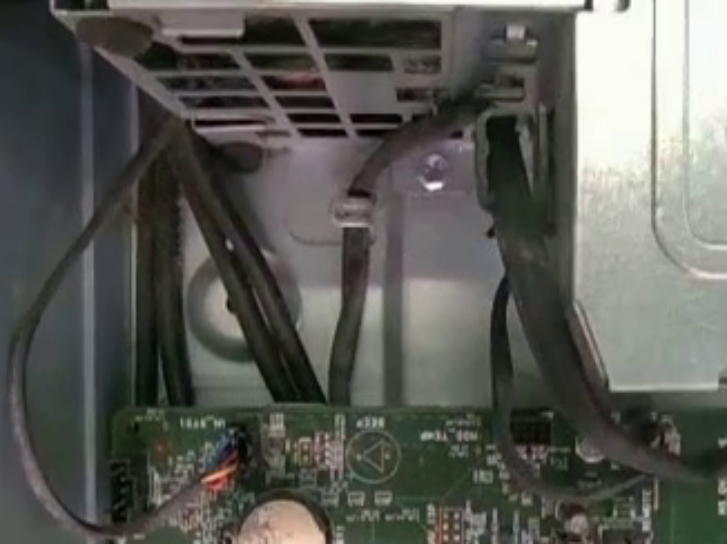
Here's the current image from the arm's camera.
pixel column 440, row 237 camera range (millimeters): 219
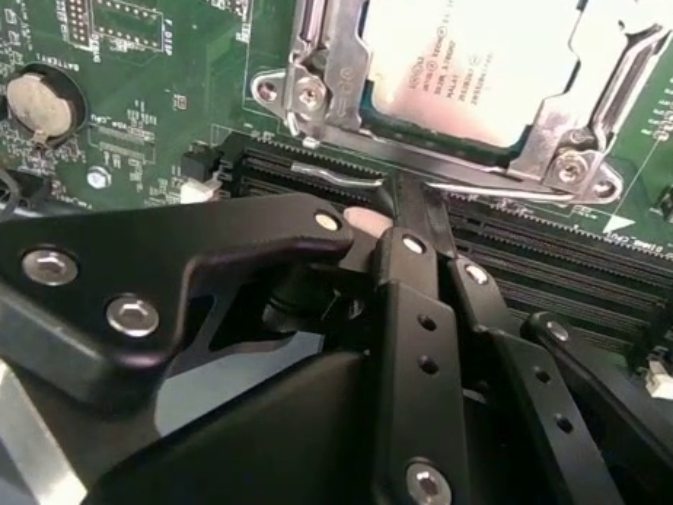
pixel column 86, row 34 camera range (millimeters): 161
